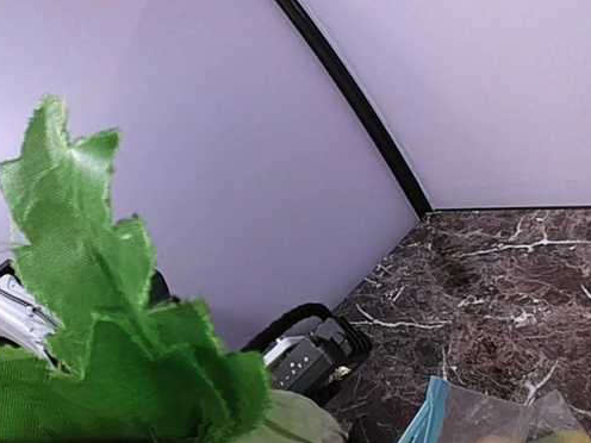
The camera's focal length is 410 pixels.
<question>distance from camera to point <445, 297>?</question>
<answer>627 millimetres</answer>
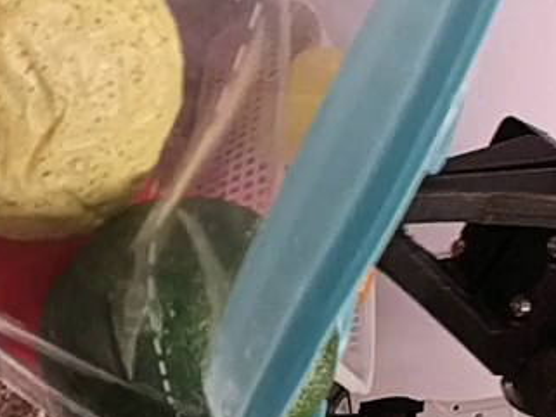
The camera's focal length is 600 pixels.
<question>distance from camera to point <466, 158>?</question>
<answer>166 millimetres</answer>
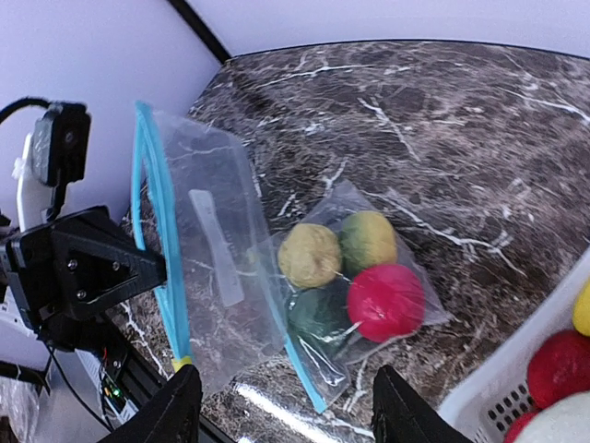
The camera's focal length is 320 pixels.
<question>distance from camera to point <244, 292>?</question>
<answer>234 millimetres</answer>
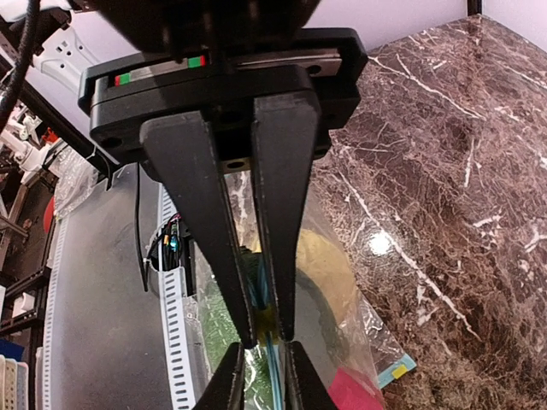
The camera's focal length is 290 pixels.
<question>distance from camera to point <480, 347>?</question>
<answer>216 millimetres</answer>
